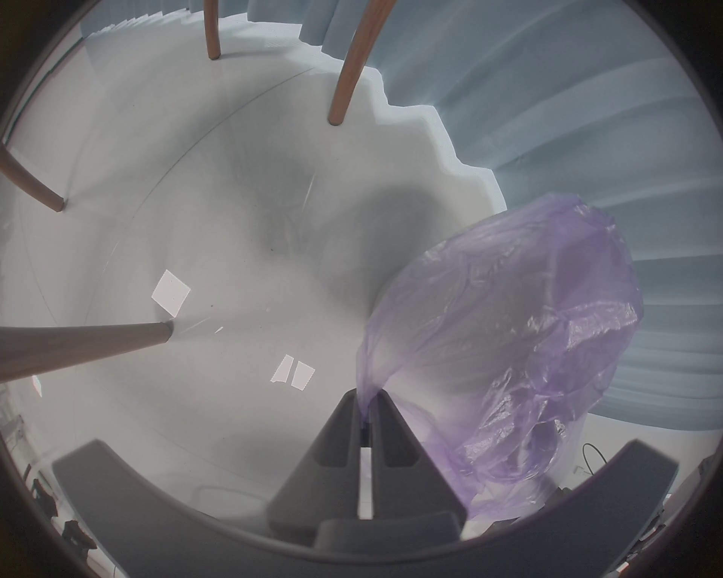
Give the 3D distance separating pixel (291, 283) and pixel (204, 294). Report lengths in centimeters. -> ~12.0 centimeters
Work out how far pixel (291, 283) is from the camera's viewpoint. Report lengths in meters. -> That's 0.257 meters.
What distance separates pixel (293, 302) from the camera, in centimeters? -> 25.7 centimeters.
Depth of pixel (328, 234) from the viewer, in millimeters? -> Depth: 277 millimeters.
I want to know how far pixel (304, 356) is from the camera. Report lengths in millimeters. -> That's 259 millimeters.
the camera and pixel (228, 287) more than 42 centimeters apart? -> No.
